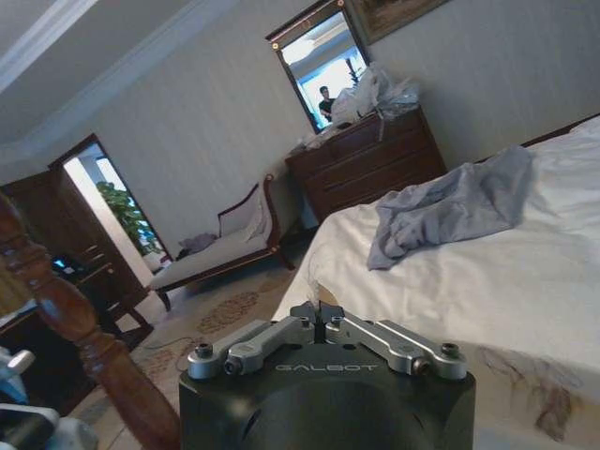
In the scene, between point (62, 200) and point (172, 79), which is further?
point (62, 200)

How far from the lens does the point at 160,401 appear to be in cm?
82.2

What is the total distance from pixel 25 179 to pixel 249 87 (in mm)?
2794

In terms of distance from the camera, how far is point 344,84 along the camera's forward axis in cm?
324.5

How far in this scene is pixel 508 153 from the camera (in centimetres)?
126.4

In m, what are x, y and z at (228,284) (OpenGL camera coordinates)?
(-0.685, -0.584, -3.741)

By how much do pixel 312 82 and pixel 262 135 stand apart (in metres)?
0.721

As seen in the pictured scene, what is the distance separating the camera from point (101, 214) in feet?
16.304

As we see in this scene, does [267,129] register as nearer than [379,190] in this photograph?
No

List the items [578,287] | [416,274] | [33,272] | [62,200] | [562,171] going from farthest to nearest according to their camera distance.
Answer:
[62,200]
[562,171]
[416,274]
[33,272]
[578,287]

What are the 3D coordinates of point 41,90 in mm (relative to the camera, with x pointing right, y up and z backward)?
(-2384, 1285, -3419)

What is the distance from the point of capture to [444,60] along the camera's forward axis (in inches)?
118.06

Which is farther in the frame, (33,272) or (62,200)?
(62,200)

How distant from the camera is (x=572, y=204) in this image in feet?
2.811

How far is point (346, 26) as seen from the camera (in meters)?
3.063

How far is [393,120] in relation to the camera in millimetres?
2800

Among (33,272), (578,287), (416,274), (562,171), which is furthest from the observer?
(562,171)

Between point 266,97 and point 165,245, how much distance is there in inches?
87.07

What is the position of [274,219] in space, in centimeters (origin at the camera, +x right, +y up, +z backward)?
(-18.3, 6.2, -314.4)

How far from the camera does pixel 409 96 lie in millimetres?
2712

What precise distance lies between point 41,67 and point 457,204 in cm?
347.8

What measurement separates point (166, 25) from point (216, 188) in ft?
5.380

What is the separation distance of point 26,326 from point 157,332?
1065 mm
